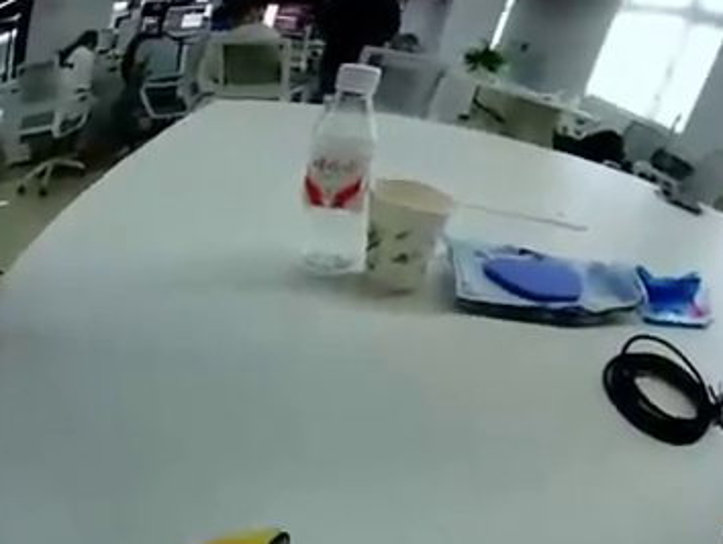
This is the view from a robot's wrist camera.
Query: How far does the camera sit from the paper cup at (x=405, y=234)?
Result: 34.3cm
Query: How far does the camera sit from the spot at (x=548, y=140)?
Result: 321.5cm
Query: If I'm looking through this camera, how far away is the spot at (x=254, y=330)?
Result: 31.2cm
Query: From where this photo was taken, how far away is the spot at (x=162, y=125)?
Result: 266.5cm
